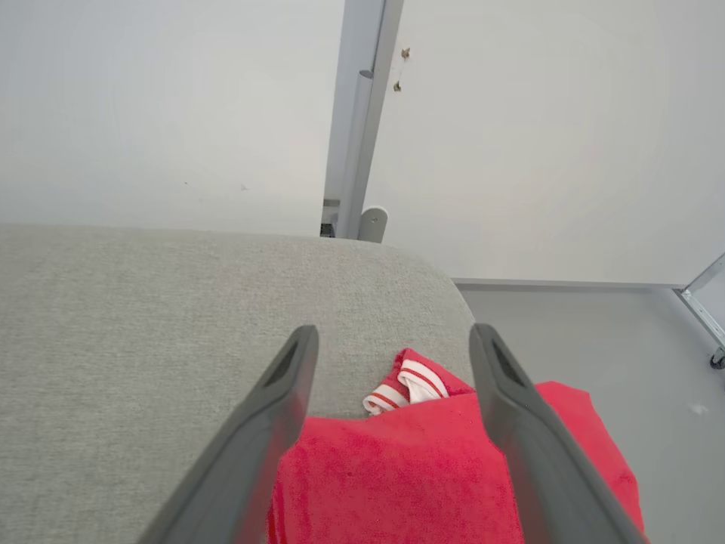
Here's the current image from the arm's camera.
distance camera the spot at x=455, y=214
Use centimeters. Reply in plain English. Answer: Looks like 74 cm.
How far is the spot at x=541, y=141 from the spot at x=467, y=127 in centimeters? Reply in plain English. Answer: Estimated: 16 cm.
Which has the lower depth value, the spot at x=95, y=382 or the spot at x=541, y=141? Reply in plain English. Answer: The spot at x=95, y=382.
